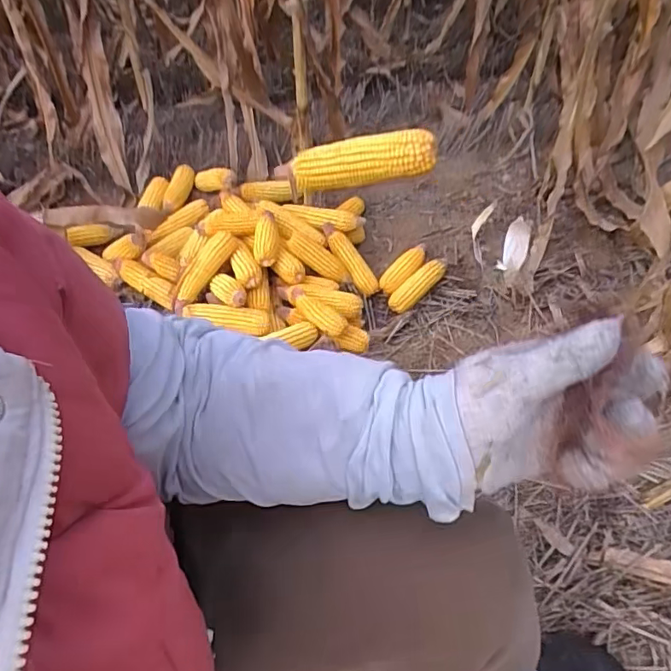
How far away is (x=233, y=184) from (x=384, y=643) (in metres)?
1.137

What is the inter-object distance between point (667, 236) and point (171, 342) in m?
0.799

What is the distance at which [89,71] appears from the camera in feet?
4.791

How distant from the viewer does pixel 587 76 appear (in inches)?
47.12

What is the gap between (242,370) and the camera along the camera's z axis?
0.367 meters

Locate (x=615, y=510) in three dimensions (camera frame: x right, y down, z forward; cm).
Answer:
(47.6, 29.7, 90.9)

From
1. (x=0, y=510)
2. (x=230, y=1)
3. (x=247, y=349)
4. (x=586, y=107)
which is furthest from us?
(x=230, y=1)

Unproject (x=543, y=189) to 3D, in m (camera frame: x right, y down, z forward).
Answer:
(0.530, -0.371, 1.361)

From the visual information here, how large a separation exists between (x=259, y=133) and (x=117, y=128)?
40.4 cm

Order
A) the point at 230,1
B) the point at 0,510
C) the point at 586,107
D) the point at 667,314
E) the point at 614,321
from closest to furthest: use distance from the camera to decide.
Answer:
1. the point at 0,510
2. the point at 614,321
3. the point at 667,314
4. the point at 586,107
5. the point at 230,1

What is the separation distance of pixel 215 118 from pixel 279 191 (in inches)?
25.63

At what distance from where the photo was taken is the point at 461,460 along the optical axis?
31.4 cm

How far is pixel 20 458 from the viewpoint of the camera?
0.166 meters

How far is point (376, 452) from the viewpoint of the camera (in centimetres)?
32.9

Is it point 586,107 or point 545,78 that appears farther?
point 545,78

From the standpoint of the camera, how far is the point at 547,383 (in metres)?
0.303

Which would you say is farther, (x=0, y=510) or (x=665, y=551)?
(x=665, y=551)

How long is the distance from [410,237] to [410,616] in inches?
40.41

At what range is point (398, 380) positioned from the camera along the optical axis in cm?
34.6

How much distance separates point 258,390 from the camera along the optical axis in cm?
35.3

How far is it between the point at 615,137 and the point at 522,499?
0.860 metres

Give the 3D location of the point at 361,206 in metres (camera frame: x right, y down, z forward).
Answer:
(0.065, -0.320, 1.323)
